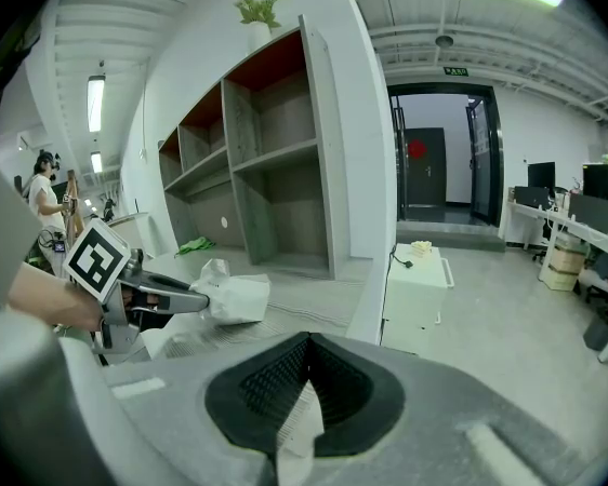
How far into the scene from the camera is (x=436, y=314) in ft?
1.839

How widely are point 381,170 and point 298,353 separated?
390mm

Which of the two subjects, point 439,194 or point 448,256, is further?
point 439,194

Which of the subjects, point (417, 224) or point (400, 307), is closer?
point (400, 307)

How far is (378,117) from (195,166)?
555 mm

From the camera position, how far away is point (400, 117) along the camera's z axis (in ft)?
8.789

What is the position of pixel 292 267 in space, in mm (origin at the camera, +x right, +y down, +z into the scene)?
(-30, 64, 425)

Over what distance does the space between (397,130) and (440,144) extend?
4.112 ft

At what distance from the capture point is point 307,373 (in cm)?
9.2

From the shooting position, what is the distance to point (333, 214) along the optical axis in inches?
12.32

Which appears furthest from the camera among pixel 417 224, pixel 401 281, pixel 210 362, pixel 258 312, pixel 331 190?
pixel 417 224

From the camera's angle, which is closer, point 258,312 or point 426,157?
point 258,312

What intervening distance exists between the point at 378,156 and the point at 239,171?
0.337m

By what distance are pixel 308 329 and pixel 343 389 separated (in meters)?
0.158

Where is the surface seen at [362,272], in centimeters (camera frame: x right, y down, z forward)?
(13.2, 6.6, 34.7)

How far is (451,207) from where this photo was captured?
323.6 cm

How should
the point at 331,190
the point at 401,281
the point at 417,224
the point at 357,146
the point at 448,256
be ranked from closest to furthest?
the point at 331,190, the point at 357,146, the point at 401,281, the point at 448,256, the point at 417,224

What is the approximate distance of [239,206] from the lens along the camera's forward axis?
419 millimetres

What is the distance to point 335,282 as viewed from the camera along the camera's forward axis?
32.5 centimetres

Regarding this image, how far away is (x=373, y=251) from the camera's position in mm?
406

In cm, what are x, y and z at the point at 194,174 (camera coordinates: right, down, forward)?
(-42.1, -26.8, 54.6)

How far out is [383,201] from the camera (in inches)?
14.08

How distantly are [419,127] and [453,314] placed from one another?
14.066 ft
